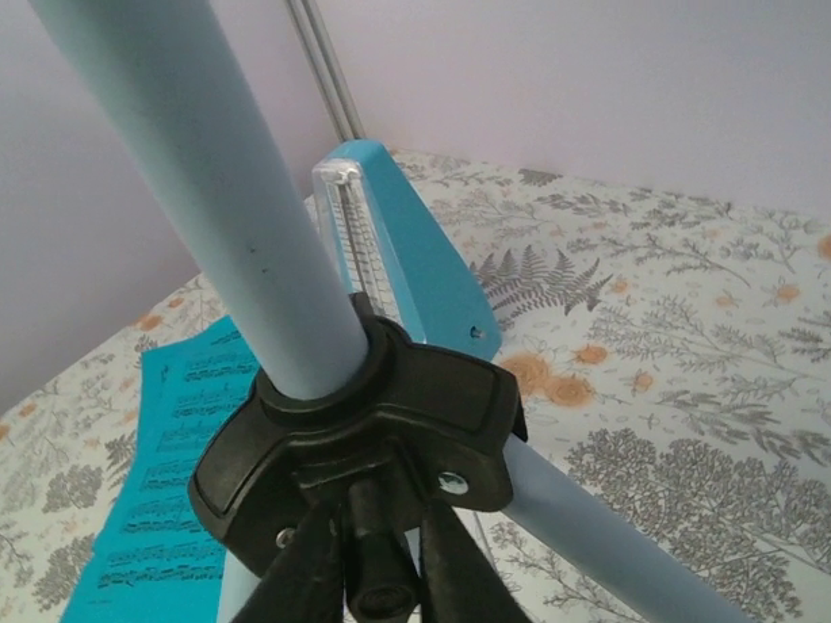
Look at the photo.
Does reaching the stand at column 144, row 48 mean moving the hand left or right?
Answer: left
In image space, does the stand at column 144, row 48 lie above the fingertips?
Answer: yes
